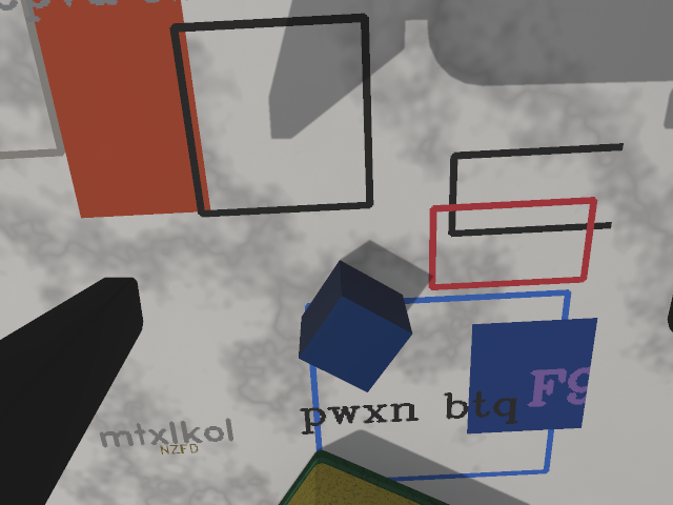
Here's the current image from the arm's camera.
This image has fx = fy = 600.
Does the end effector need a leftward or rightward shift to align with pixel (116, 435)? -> Left.
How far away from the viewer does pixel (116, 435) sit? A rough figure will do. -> 23 centimetres.
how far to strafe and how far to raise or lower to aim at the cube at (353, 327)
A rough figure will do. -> 1 centimetre left / 3 centimetres down.
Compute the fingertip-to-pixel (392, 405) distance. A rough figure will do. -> 11 centimetres.
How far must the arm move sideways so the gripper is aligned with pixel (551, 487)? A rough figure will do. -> 7 centimetres right.
